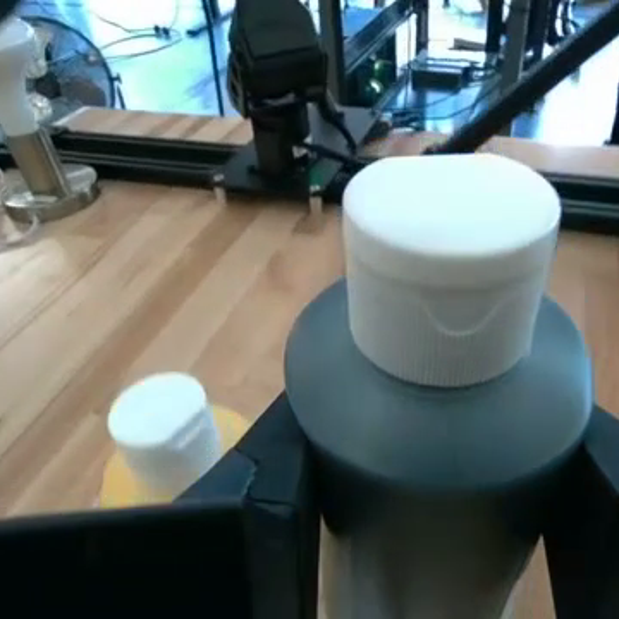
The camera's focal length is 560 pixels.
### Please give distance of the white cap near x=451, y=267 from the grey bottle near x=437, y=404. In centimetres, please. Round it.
~2 centimetres

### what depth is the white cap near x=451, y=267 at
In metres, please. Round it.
Around 0.06 metres.

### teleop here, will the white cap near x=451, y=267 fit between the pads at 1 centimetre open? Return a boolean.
False

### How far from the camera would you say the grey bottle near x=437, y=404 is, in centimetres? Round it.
The camera is 7 centimetres from the grey bottle near x=437, y=404.

